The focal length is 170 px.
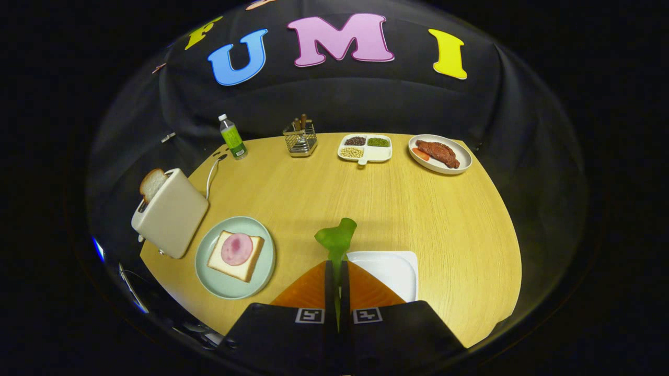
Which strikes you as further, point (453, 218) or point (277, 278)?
point (453, 218)

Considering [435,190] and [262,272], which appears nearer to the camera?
[262,272]

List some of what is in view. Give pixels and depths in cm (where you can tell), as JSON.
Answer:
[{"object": "white square tray", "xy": [392, 266], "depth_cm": 24.1}, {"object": "floppy green lettuce leaf", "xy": [338, 237]}, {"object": "ham-topped bread slice", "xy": [236, 255], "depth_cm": 25.8}]

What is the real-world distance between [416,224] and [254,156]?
603mm

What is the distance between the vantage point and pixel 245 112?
0.628 meters

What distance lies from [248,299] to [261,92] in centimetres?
80.4

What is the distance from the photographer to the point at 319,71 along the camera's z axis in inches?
18.51

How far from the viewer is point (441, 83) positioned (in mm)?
426

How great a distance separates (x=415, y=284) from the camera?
21.1 centimetres

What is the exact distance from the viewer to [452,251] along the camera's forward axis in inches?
9.61

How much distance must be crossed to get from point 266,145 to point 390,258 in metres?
0.664

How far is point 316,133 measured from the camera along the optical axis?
0.679m

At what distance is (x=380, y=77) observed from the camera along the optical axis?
466 millimetres

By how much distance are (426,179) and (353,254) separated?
284 mm

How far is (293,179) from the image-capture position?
44.8 cm

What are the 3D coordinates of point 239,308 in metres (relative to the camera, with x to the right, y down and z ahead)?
(-0.178, 0.232, 0.198)

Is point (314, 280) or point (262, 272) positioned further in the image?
point (262, 272)

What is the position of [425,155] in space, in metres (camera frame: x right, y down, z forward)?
(0.249, -0.130, 0.441)
